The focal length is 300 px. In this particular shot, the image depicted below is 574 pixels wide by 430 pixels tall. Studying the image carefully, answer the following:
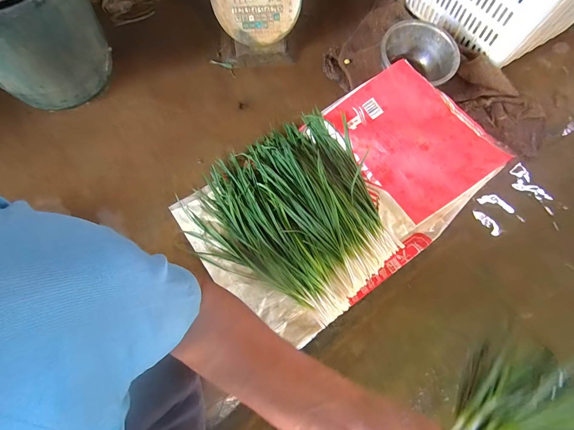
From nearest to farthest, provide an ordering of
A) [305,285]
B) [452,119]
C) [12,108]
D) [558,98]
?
[305,285] < [452,119] < [12,108] < [558,98]

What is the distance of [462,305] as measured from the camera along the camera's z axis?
72.9cm

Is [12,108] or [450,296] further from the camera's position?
[12,108]

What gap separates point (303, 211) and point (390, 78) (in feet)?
1.36

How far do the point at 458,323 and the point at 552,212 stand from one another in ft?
1.44

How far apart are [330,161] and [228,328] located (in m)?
0.56

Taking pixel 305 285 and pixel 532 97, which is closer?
pixel 305 285

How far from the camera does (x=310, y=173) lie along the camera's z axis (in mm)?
708

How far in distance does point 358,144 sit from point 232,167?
333mm

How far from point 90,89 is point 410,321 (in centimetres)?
101.1

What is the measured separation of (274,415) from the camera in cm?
26.9

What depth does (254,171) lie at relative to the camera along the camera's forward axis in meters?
0.76

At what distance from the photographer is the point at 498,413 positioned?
248mm

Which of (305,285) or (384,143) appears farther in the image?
(384,143)

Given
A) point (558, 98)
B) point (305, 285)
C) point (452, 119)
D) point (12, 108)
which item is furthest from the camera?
point (558, 98)

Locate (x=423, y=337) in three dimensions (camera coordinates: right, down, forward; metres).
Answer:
(0.334, 0.299, 0.724)

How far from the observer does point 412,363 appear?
28.21 inches

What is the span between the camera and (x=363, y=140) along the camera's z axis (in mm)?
756

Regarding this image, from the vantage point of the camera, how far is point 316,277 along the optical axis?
634 millimetres

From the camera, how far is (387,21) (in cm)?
96.4

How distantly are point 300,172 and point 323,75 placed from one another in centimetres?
37.2

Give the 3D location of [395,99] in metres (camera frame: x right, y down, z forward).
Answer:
(0.279, -0.297, 0.761)

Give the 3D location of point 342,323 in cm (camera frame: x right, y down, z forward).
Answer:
(13.3, 25.9, 70.2)
